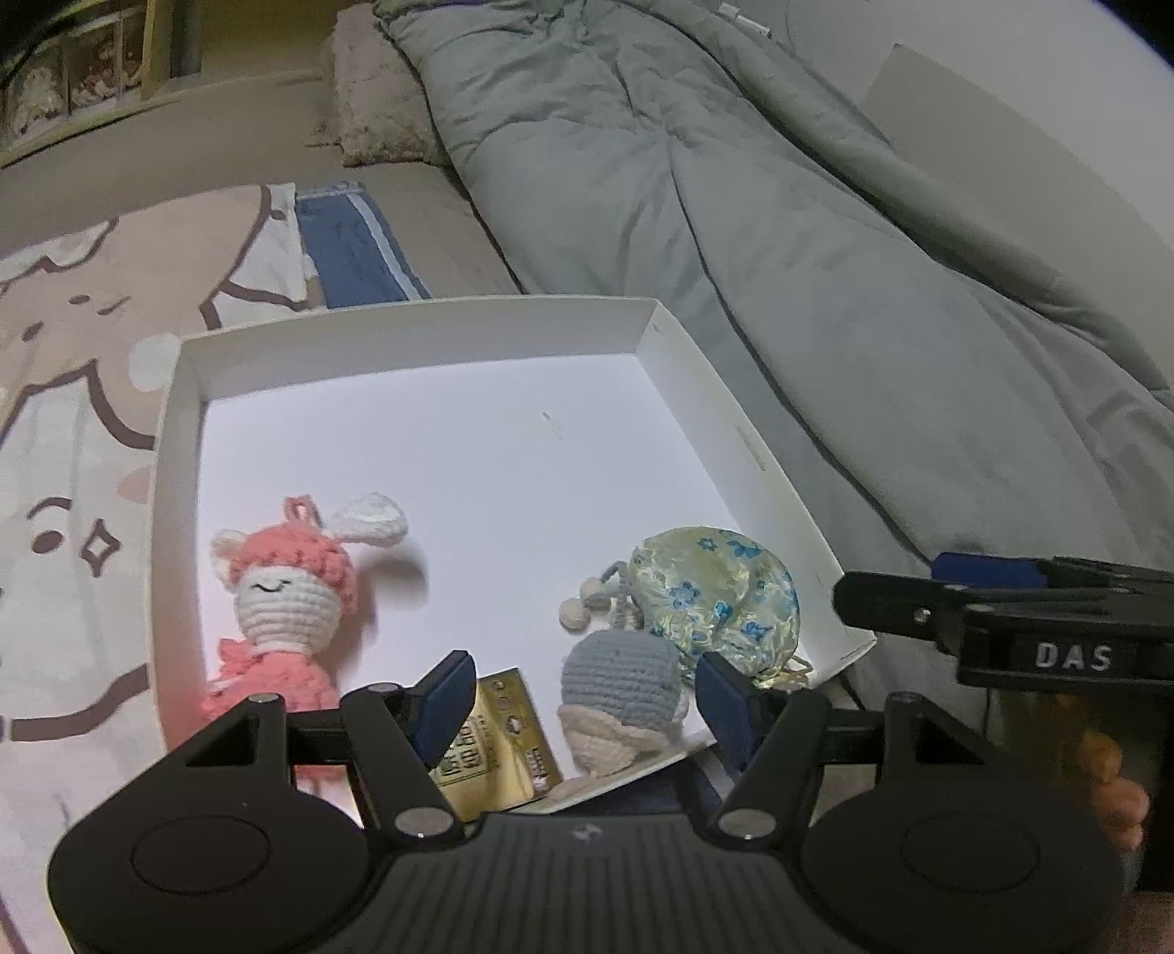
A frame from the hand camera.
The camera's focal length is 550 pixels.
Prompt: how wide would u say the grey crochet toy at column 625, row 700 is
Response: 50 mm.

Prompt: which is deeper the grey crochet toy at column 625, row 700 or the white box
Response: The white box.

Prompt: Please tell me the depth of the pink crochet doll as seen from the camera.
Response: 182 mm.

